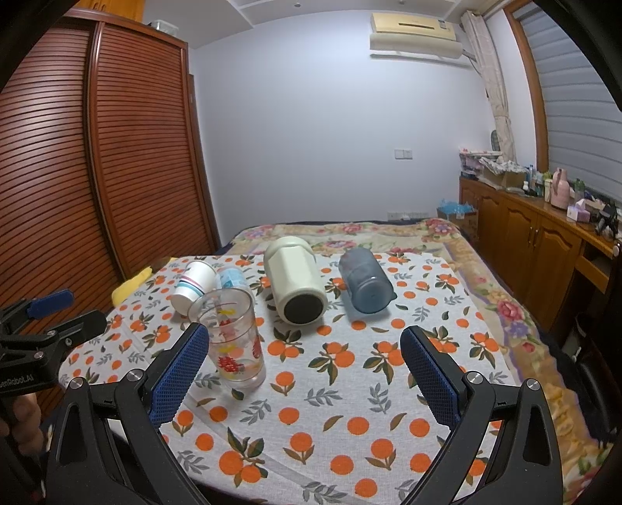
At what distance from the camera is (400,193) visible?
6.845ft

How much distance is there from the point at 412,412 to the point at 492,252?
178.1cm

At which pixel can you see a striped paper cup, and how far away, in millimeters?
[194, 282], 366 millimeters

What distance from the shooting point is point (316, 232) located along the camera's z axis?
1435 millimetres

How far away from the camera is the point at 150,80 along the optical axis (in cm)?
75.2

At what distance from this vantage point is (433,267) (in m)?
0.429

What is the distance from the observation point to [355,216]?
225.8 cm

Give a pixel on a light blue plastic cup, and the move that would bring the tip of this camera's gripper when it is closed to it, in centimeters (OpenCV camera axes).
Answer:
[231,278], offset (-11.5, -0.4, 23.0)

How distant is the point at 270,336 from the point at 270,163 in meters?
2.115

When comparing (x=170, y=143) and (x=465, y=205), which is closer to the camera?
(x=170, y=143)

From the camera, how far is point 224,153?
2163 mm

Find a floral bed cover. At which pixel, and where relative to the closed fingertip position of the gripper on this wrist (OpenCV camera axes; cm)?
[389,233], offset (48.2, -17.4, 117.8)

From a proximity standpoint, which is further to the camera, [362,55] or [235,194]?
[235,194]

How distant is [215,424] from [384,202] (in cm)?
225.2

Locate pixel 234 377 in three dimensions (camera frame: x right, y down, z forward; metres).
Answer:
(-0.072, 0.124, 0.218)

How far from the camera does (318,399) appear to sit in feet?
0.714

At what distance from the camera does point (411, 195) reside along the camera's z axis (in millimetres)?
2074

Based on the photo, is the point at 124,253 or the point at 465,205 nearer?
the point at 124,253

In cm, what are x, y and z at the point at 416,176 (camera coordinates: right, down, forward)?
(104.7, -75.9, 198.8)

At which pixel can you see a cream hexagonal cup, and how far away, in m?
(295, 284), 0.304 m

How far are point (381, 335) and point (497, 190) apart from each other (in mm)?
1715

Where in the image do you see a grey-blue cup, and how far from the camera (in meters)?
[366, 286], 0.314 meters

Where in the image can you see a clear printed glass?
(233, 340)
